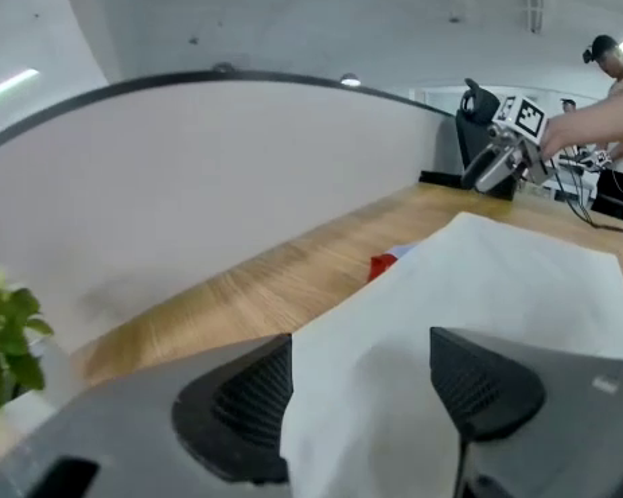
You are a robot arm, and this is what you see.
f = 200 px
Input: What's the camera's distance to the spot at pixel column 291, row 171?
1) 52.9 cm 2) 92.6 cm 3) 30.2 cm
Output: 3
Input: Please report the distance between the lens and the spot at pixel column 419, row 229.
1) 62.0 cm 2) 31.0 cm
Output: 2
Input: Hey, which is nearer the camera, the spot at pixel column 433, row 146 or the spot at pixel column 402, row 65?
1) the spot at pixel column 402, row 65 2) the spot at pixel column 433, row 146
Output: 2
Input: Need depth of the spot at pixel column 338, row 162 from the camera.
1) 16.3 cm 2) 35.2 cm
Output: 2
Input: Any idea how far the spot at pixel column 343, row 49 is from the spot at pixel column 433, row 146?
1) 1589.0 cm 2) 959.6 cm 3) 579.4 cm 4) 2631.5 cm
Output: 3
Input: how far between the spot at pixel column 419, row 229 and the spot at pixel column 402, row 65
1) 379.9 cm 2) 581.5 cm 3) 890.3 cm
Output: 2
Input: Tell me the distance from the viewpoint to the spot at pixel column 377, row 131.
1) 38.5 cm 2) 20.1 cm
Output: 1
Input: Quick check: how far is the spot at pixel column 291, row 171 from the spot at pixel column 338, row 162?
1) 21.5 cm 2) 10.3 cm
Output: 2
